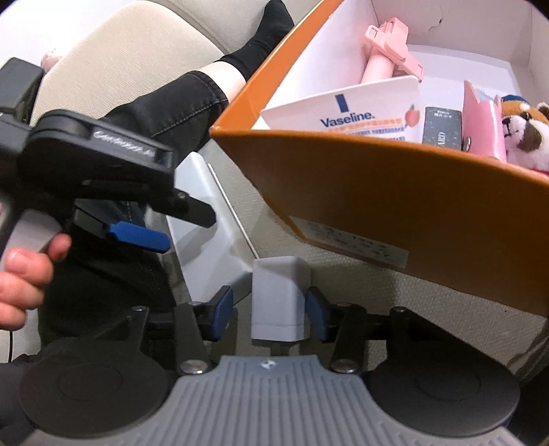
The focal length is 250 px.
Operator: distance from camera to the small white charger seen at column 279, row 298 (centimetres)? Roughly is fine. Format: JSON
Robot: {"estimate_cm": 13}
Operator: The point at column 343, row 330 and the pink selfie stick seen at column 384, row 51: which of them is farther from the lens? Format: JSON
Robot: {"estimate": "pink selfie stick seen at column 384, row 51"}
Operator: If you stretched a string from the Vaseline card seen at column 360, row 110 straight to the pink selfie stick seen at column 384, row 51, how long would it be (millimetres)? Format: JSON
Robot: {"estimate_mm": 188}
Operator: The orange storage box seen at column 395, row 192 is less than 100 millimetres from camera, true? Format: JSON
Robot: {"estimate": true}
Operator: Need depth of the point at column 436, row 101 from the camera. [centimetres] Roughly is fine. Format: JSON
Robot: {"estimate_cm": 20}
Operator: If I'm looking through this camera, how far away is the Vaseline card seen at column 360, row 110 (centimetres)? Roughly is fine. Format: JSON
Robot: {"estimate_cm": 9}
